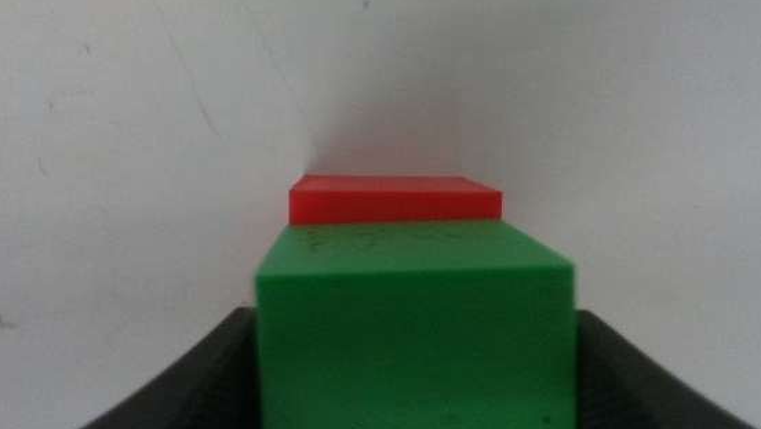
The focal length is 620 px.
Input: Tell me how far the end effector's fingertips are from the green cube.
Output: around 1.1 inches
